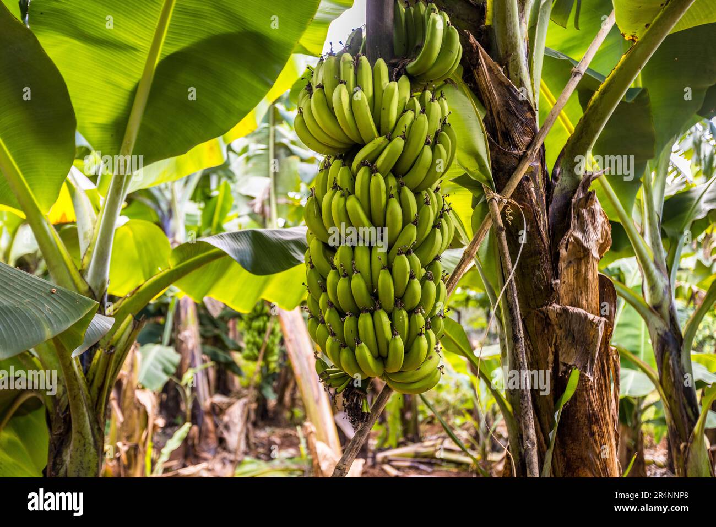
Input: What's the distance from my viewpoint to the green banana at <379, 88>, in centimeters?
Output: about 141.8 centimeters
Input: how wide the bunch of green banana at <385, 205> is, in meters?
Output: about 0.336 meters
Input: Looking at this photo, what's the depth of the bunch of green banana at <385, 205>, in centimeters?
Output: about 138.9 centimeters
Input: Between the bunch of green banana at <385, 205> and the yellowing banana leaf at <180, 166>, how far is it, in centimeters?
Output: about 182.9 centimeters
